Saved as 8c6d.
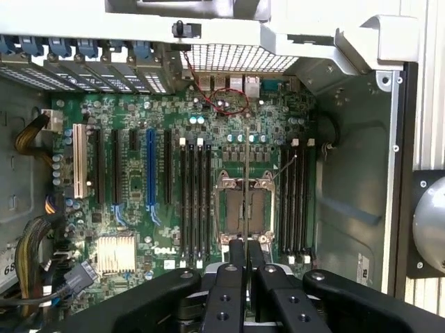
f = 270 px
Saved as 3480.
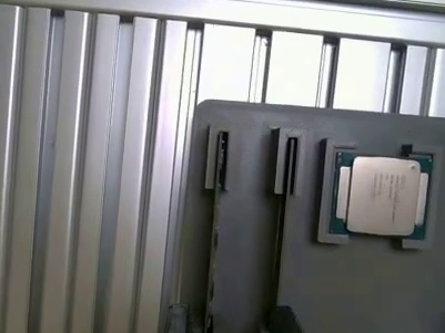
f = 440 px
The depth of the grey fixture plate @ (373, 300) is 25.5 cm.
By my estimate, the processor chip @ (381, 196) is 24.2 cm from the camera.
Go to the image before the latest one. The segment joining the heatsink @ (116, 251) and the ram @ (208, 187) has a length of 13.6 cm.
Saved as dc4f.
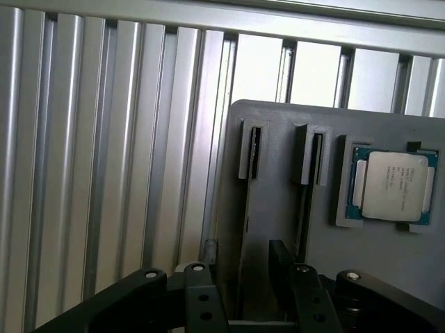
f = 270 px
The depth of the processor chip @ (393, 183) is 16.7 cm.
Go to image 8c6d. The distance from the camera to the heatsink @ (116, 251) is 33.0 cm.
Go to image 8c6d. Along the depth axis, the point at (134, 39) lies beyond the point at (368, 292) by 9.0 cm.
